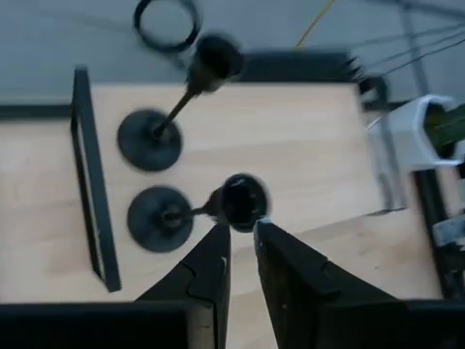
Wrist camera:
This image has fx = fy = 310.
- Horizontal alignment with the black candle stick holder at (149, 142) requires moving which way, left or right?
- To line up with the black candle stick holder at (149, 142), the gripper must shift left.
- Along the gripper's pointing direction, would the black candle stick holder at (149, 142) lie beyond a 0.09 meters advance? (Y/N)
- Y.
